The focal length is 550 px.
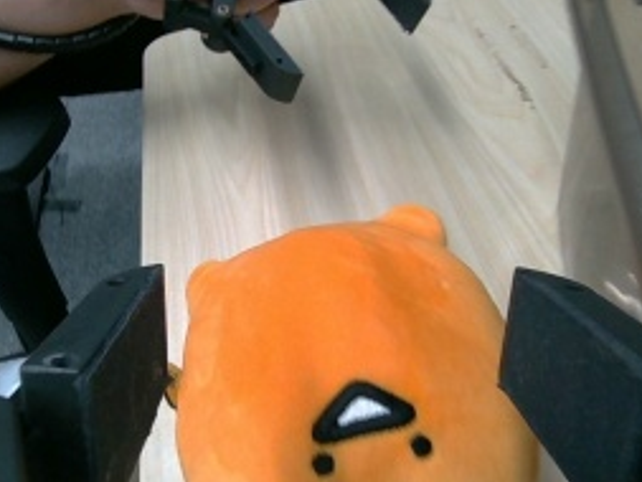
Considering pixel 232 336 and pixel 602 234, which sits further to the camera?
pixel 602 234

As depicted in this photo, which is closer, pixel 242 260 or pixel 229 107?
pixel 242 260

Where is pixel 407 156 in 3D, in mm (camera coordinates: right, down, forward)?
(54, -53, 355)

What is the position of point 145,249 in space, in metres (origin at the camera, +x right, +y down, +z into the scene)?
(-0.108, 0.006, 0.334)

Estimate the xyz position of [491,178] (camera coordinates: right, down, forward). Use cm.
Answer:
(9.9, -3.6, 33.4)

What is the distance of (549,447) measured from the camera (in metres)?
0.087

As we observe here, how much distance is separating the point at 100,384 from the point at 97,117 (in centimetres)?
172.5

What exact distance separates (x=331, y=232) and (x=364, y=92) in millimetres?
229

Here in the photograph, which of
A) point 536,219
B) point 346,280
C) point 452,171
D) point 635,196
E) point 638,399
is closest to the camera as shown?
point 638,399

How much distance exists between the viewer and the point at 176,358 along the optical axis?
0.284 m

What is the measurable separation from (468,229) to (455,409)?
0.573ft

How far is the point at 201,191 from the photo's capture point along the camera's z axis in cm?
36.1

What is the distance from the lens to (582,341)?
0.080 metres

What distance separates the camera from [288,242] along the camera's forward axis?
0.198 metres

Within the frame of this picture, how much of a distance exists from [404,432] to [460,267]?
7.5 cm

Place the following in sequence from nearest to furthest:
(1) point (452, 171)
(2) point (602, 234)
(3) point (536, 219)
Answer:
(2) point (602, 234), (3) point (536, 219), (1) point (452, 171)

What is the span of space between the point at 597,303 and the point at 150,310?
7.0 centimetres

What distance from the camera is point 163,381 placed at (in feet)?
0.312

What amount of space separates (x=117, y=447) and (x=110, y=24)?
0.364m

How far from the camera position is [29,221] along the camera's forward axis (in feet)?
1.466

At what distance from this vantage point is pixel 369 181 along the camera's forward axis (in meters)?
0.346

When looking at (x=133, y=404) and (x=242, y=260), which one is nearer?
(x=133, y=404)

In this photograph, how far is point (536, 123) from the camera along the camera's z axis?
358 millimetres
